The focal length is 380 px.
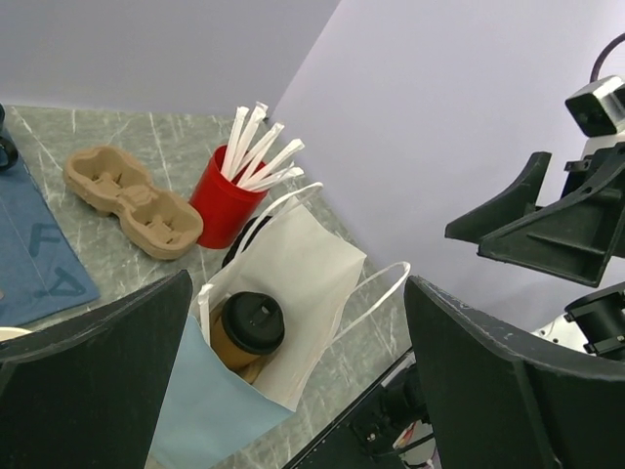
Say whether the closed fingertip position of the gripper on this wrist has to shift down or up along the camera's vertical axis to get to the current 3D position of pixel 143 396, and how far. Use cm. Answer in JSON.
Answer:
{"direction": "down", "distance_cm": 2.8}

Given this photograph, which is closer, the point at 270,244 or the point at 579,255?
the point at 579,255

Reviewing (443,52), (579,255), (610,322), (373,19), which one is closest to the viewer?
(579,255)

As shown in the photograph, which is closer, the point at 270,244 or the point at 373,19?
the point at 270,244

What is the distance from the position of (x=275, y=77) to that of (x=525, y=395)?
1002mm

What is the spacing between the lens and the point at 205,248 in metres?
0.669

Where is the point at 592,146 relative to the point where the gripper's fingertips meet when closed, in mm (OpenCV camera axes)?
(248, -96, 176)

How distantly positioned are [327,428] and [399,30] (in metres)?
0.780

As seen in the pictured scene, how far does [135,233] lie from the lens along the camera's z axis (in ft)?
1.782

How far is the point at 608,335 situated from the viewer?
0.506m

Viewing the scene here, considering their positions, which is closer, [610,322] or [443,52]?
[610,322]

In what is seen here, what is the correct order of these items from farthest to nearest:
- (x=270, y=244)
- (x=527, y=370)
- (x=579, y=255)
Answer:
(x=270, y=244) → (x=579, y=255) → (x=527, y=370)

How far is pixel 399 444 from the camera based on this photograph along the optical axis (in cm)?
64.4

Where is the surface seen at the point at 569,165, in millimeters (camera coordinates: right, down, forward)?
(232, -64, 340)

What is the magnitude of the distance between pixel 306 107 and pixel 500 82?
0.471m

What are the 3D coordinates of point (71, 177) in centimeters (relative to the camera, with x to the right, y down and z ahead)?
(-33.7, -8.4, 53.4)

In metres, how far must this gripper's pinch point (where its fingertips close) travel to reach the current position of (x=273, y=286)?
0.374

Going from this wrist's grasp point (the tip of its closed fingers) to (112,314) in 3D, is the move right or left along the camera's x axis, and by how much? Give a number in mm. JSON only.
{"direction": "left", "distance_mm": 46}

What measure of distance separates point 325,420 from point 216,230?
13.88 inches

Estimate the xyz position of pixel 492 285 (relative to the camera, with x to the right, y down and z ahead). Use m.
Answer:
(0.382, 0.103, 0.801)

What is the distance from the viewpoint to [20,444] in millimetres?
67

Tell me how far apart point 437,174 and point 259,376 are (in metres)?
0.564

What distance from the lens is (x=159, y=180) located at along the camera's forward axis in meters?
0.709

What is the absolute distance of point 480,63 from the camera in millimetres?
720

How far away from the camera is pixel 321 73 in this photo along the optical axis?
94.6 cm

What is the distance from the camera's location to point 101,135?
0.696 metres

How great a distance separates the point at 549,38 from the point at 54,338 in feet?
2.674
